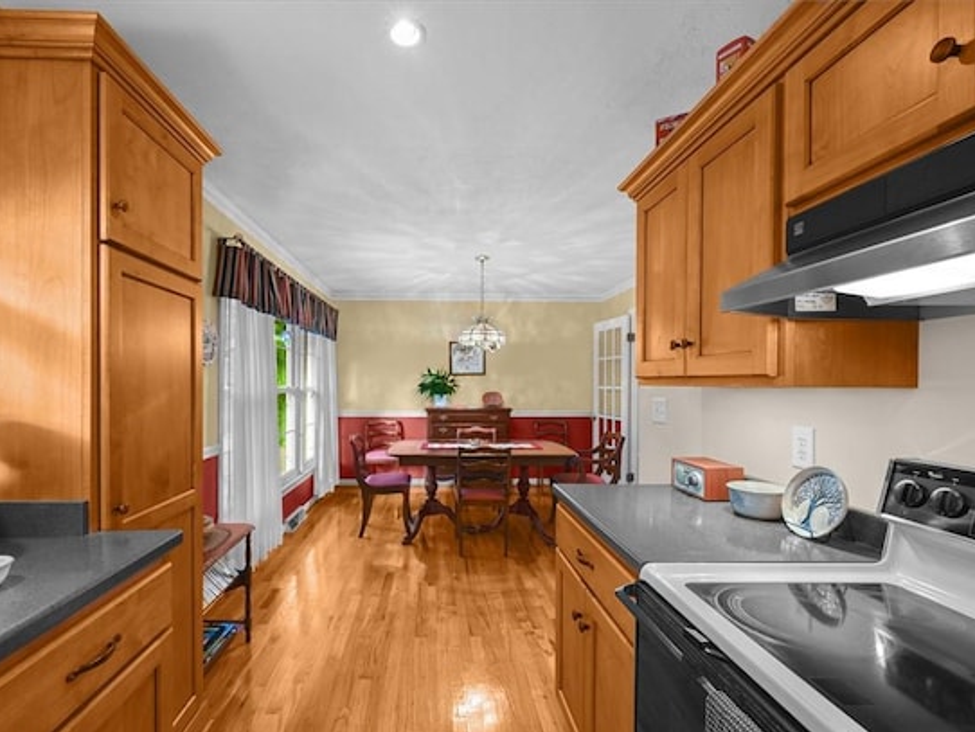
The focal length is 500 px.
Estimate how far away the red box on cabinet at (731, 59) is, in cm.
150.4
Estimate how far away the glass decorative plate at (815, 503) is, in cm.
133.6
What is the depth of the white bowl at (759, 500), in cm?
150.6
